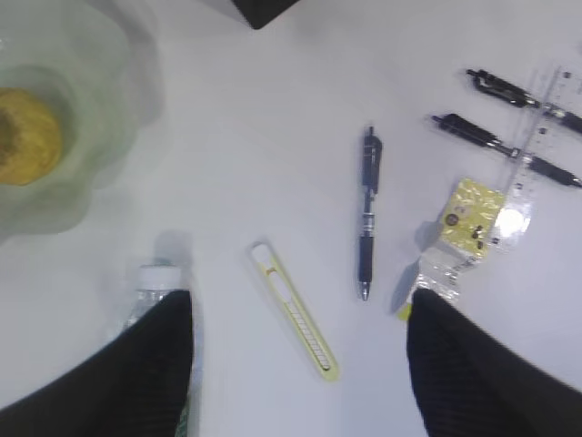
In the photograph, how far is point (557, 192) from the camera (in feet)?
1.28

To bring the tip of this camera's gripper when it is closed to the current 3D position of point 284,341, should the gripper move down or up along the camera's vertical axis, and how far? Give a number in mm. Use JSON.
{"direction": "down", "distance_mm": 85}

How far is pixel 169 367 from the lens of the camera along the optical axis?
101mm

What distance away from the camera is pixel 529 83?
39.4cm

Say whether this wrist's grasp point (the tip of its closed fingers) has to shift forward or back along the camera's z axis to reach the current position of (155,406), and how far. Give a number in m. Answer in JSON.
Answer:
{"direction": "back", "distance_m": 0.028}

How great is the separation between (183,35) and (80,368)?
0.36 meters

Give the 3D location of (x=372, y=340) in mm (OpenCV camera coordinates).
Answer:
(68, 116, 380)

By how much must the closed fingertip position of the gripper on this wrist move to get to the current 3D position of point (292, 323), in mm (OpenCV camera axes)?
(-2, 69, 257)

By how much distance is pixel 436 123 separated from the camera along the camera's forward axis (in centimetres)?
39.1

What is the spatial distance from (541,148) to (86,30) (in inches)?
15.28

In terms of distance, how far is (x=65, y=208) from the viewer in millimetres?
379

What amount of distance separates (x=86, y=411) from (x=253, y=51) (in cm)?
36.3

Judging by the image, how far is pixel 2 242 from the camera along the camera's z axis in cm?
37.1

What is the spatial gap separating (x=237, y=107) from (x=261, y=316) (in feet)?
0.59

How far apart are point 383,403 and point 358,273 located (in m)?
0.11

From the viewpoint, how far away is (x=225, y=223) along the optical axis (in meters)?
0.38

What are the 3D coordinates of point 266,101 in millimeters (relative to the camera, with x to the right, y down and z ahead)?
(-22, -89, 389)

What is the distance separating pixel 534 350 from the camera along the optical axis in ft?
1.26

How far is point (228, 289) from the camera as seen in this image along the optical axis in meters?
0.38

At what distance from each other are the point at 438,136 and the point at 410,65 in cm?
6.7

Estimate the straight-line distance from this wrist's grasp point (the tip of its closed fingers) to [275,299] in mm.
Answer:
264

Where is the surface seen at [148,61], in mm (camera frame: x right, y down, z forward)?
(-123, -123, 389)
